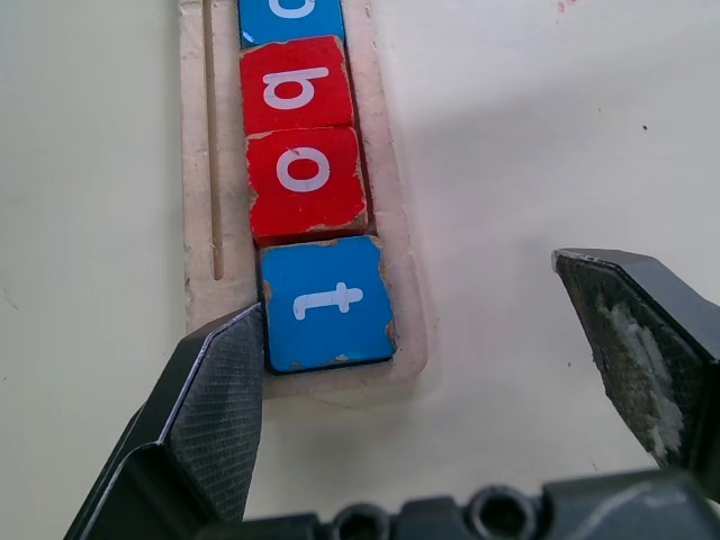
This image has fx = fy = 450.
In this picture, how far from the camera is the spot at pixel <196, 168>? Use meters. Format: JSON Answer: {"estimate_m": 0.127}
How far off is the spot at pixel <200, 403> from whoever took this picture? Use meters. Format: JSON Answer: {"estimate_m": 0.070}
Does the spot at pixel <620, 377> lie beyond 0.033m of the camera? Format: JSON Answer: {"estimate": true}
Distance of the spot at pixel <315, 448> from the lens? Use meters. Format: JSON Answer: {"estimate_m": 0.109}
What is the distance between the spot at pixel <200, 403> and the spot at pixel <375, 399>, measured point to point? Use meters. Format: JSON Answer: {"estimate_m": 0.054}
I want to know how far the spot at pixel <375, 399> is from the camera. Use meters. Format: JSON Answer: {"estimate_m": 0.113}
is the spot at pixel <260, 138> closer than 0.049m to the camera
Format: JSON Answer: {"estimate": false}
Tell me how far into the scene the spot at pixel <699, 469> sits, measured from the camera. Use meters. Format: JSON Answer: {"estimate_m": 0.065}
